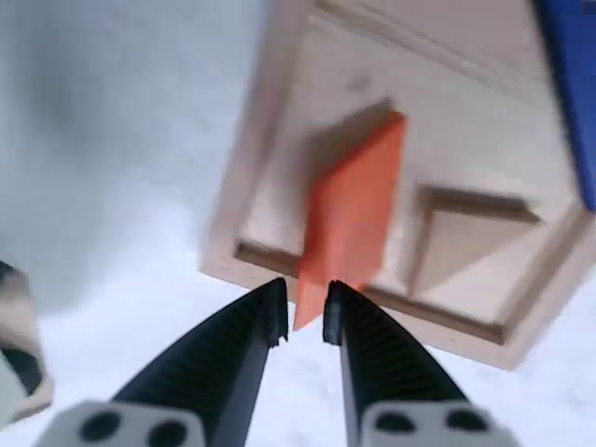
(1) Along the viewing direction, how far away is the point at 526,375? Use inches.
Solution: 7.5 in
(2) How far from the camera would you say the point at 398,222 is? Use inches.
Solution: 5.8 in
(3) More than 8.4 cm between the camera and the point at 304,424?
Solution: yes
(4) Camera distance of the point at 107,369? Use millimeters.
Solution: 170 mm
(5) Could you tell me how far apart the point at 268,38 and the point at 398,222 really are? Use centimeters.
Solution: 7.4 cm
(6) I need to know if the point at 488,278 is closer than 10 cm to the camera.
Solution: no
